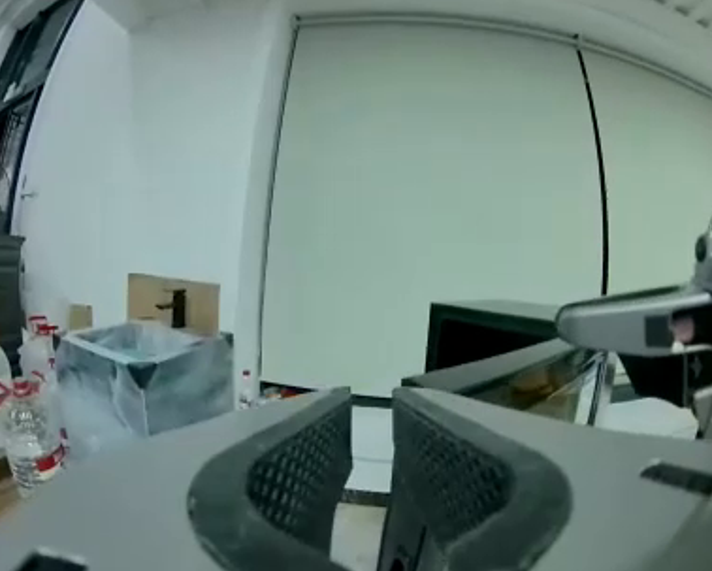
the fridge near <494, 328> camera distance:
0.55 m.
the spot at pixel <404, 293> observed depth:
1.35 m.
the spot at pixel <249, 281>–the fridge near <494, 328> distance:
1.11 m.
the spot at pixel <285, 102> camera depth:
1.36 m.
